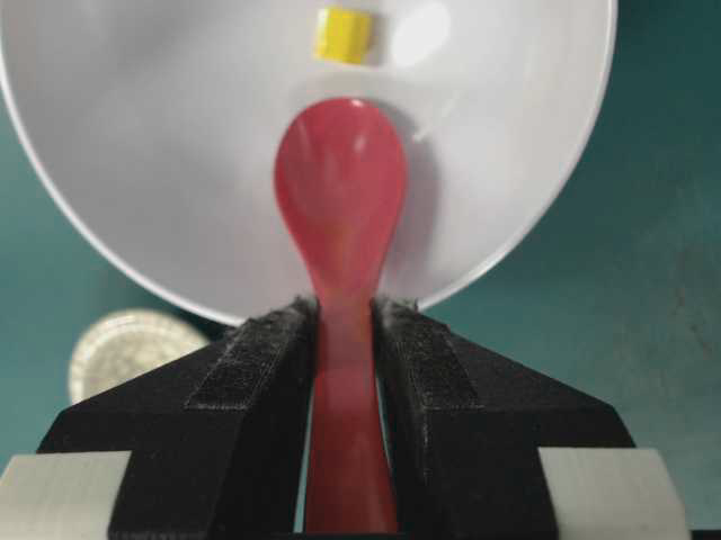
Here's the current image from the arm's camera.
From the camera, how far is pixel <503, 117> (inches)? Looks like 7.7 in.
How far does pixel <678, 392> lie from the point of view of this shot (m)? The camera is 0.240 m from pixel <678, 392>.
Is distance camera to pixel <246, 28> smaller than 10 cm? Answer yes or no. no
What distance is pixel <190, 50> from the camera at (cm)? Pixel <190, 50> sits about 21.3 cm away.
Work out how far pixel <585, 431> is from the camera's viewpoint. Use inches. Looks like 3.4 in.
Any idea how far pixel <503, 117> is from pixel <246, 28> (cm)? Straight line: 8.1 cm.
